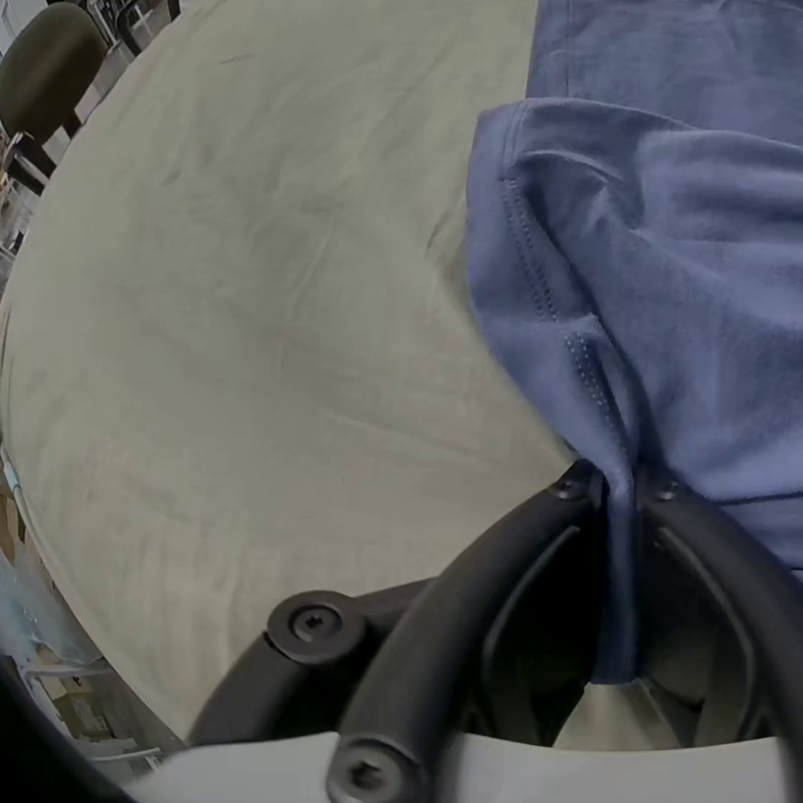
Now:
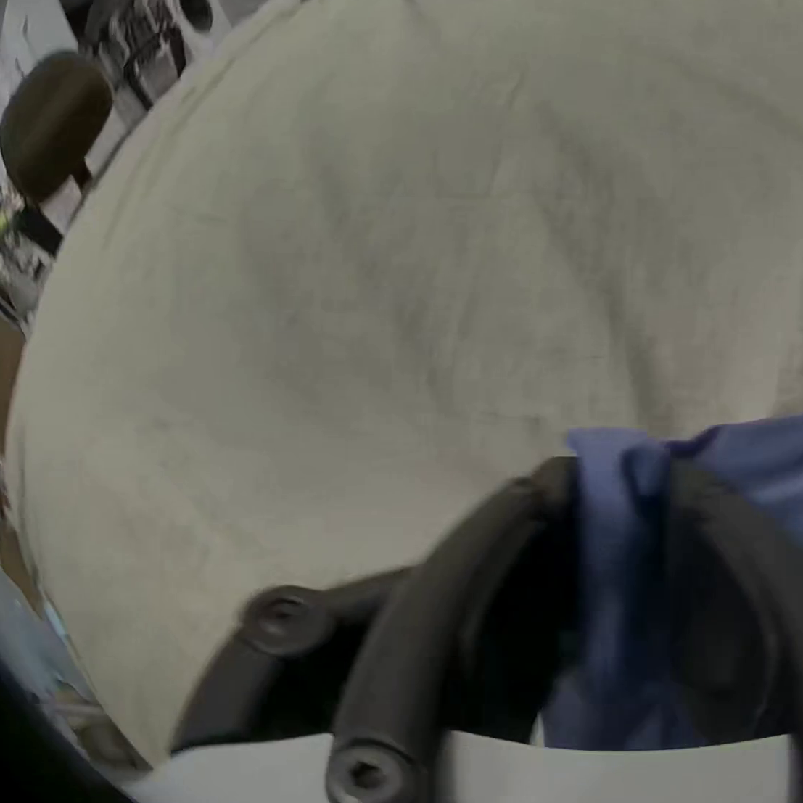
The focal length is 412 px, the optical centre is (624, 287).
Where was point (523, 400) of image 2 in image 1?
[477, 83]
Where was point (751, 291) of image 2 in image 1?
[644, 36]
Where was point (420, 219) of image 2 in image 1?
[417, 20]
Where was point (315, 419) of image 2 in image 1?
[321, 123]
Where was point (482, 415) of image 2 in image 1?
[447, 93]
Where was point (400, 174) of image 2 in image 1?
[403, 4]
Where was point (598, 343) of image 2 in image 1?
[533, 56]
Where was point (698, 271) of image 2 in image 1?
[608, 27]
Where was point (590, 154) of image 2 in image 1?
out of view
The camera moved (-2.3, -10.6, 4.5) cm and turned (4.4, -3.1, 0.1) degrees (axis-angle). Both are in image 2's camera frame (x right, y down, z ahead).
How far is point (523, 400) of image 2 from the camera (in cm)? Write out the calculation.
Same point in image 1: (477, 83)
Lens distortion: too large to triangulate
Depth by eye ~ 11.4 cm
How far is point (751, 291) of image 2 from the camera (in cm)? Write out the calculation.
Same point in image 1: (644, 36)
Lens distortion: too large to triangulate
Depth by eye ~ 13.3 cm
